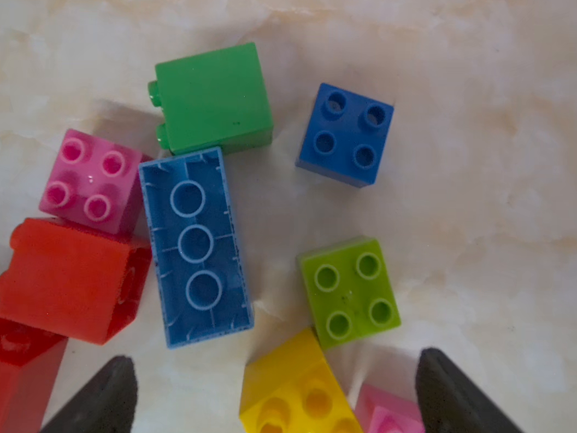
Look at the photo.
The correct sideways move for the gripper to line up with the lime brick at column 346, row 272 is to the right.
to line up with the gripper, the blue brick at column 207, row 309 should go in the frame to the right.
